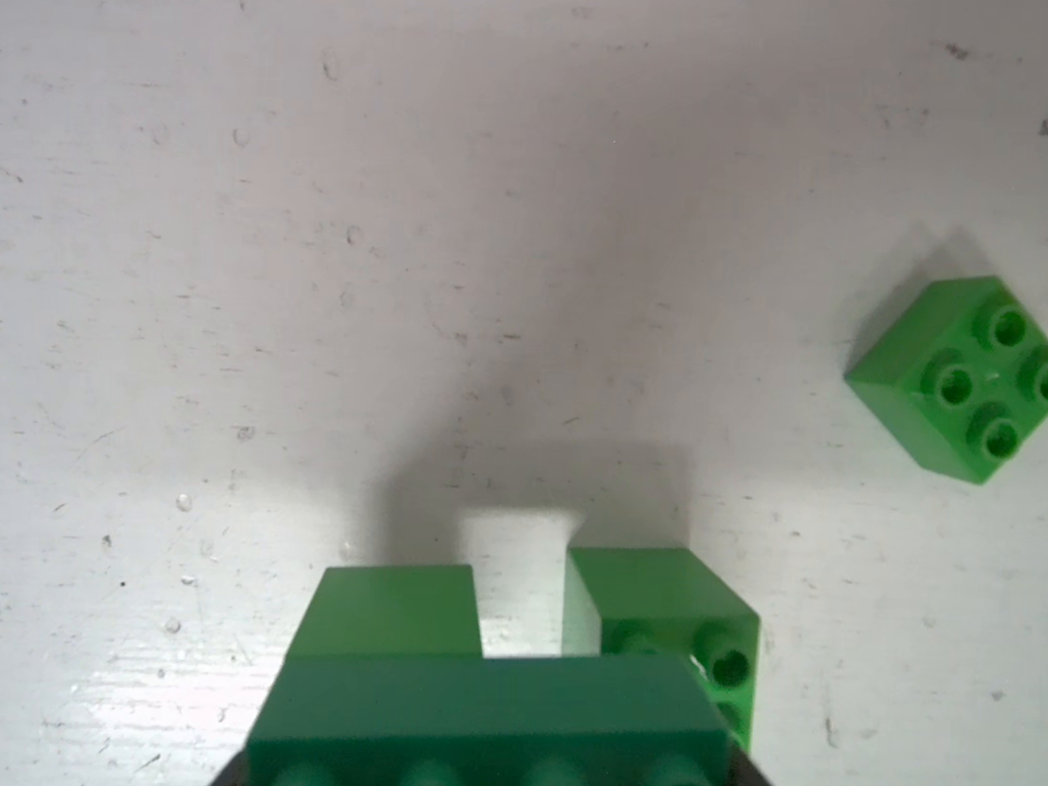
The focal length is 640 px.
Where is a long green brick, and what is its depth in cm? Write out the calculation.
Location: (377, 612)
Endpoints: (306, 611), (476, 610)
Size in pixels = √((476 - 306)² + (611 - 610)²) = 170 px
Real size ≈ 3.1 cm
Distance from the camera = focal length · real size / size in pixels = 640 · 3.1 / 170 = 11.7 cm
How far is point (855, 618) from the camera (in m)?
0.168
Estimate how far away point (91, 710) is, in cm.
15.6
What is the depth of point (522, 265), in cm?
15.0
